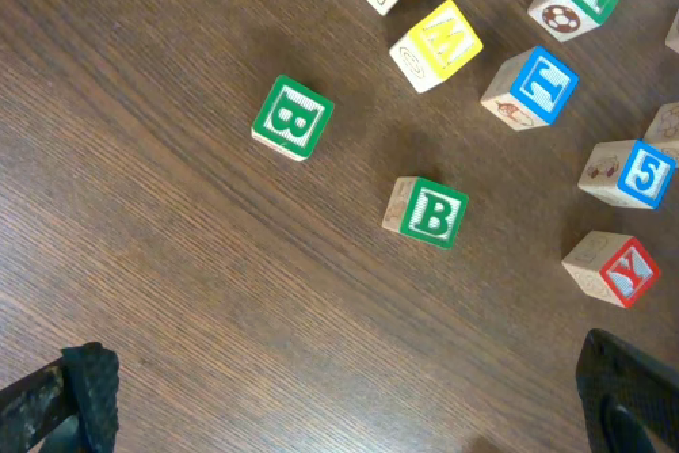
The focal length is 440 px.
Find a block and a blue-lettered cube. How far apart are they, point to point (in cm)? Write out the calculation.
Block: pixel (439, 45), depth ≈ 21.6 cm
Blue-lettered cube: pixel (626, 175), depth ≈ 23.8 cm
Offset in the image plane ≈ 12.4 cm
Depth offset = 23.8 - 21.6 = 2.2 cm
Total distance = √(offset in the image plane² + depth offset²) = √(12.4² + 2.2²) = 12.6 cm
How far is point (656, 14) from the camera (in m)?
0.271
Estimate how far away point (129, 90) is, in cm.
22.1
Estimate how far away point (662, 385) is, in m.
0.069
